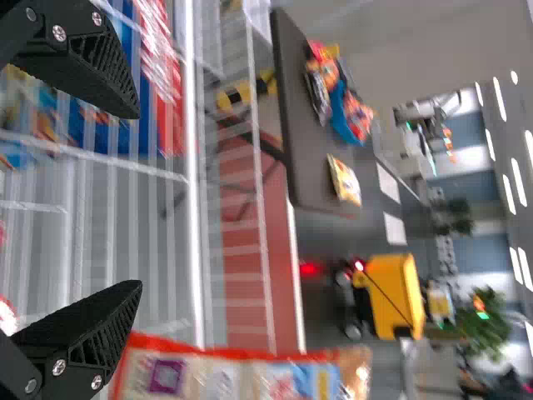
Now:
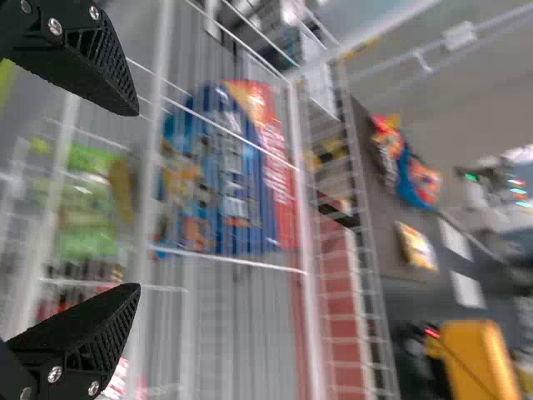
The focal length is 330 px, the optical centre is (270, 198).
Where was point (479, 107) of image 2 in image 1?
[417, 42]
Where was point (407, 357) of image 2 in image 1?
[336, 287]
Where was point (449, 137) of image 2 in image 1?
[387, 75]
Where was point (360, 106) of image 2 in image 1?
[296, 28]
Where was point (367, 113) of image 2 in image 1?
[304, 37]
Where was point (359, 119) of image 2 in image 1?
[294, 43]
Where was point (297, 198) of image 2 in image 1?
[183, 97]
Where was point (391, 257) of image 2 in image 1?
[318, 189]
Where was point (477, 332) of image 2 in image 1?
[397, 264]
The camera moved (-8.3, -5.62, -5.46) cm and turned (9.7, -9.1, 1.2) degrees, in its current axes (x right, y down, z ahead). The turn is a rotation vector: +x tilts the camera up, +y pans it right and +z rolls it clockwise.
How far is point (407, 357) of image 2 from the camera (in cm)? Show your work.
Same point in image 1: (336, 287)
Lens distortion: small
Corrected for the turn = (336, 287) rotated by (-9.7, 9.1, -1.2) degrees = (402, 354)
Disparity in x = 402 - 407 = -5 px, too small to triangulate
Estimated depth ≈ 300.2 cm
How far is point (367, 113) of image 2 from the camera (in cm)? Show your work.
Same point in image 1: (304, 37)
Lens distortion: small
Corrected for the turn = (304, 37) rotated by (-9.7, 9.1, -1.2) degrees = (352, 97)
Disparity in y = 97 - 113 = -16 px
Pixels from centre = 97 - 198 = -101 px
Depth = (focal length * move down - pixels from centre * move ahead) / disparity = (330 * (-5.62) - (-101) * (-5.46)) / (-16) = (-1854.6 - 551.46) / (-16) = -2406.06 / (-16) = 150.4 cm
